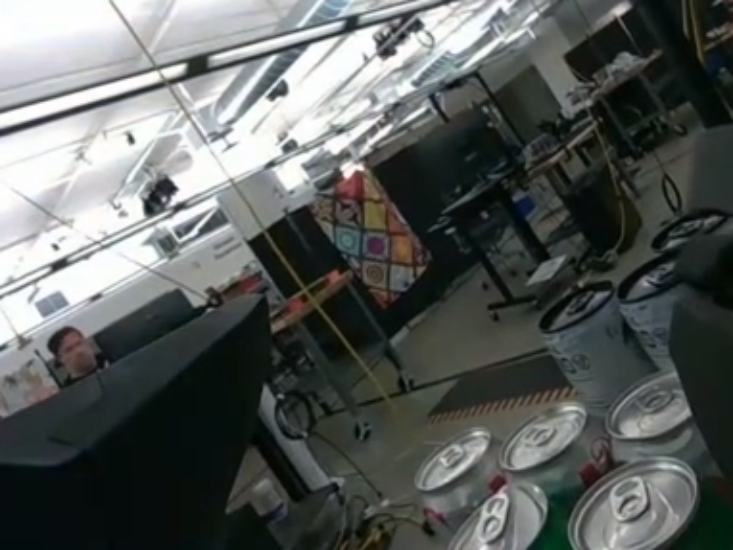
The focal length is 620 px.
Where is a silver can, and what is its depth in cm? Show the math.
Position in the image: (459, 478)
Edges: (425, 509), (496, 441)
Size in the image = sqrt((496 - 425)^2 + (509 - 441)^2) = 98 px
Actual size ≈ 5.5 cm
Distance from the camera = focal length * actual size / size in the image = 620 * 5.5 / 98 = 34.8 cm
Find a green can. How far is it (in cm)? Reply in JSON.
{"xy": [647, 512], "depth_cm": 22.2}
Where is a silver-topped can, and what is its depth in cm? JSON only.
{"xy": [651, 426], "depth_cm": 27.6}
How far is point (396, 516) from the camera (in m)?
2.821
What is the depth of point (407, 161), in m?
4.744
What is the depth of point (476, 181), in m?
4.741
